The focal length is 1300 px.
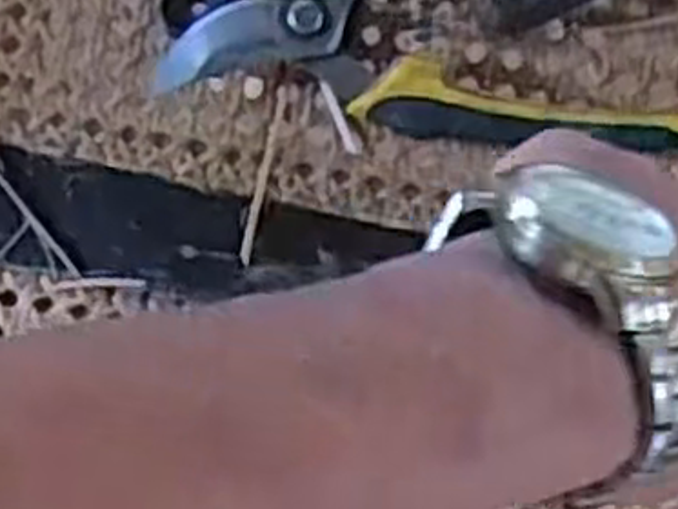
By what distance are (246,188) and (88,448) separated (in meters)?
0.251

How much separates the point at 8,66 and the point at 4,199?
48 mm

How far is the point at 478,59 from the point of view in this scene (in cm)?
45.9

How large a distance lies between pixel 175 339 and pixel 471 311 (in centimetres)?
6.1

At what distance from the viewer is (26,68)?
1.549 ft

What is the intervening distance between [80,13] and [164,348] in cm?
27.6

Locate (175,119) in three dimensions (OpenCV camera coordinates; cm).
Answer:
(-5.7, -4.7, 46.4)

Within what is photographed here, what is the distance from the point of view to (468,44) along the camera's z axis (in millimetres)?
459

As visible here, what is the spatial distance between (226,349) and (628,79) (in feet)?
0.866

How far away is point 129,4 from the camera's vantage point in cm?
47.0

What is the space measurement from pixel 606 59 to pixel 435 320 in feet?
0.762

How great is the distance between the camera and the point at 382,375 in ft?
0.778

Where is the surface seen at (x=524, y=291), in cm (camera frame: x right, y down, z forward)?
(3.8, 0.8, 26.1)

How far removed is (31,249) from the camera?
0.462m

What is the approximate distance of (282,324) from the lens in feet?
0.783

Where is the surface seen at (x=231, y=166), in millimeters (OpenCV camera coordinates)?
(-37, -30, 458)

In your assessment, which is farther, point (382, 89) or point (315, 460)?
point (382, 89)

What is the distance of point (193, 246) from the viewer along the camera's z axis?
0.458 metres

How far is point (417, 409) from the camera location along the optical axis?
0.236 m
